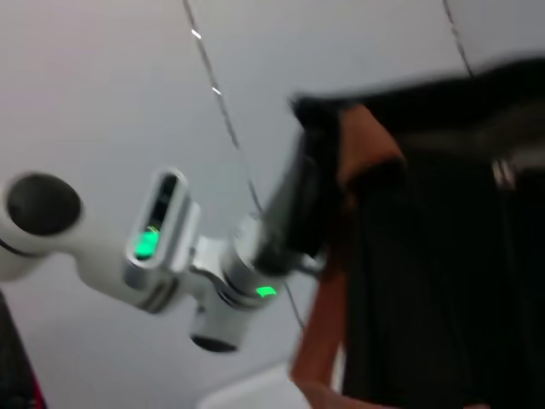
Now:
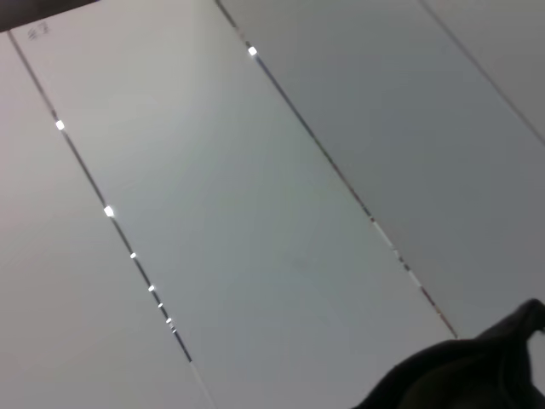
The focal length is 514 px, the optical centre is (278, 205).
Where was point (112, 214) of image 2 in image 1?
out of view
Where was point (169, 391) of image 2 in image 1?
[204, 153]
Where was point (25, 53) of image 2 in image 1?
out of view
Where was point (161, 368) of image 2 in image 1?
[199, 130]
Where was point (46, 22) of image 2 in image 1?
out of view
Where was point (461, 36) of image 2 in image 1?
out of view
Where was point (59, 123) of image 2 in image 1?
out of view
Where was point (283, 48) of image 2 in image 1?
out of view
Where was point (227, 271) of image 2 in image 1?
[277, 46]
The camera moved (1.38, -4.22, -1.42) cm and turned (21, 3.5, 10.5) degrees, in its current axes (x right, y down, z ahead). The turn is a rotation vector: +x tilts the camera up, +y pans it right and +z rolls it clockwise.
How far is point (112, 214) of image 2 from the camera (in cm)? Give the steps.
In image 1: out of view, so can't triangulate
Depth by eye ≈ 83.1 cm
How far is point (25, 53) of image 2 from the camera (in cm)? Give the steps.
In image 1: out of view, so can't triangulate
Depth by eye ≈ 90.2 cm
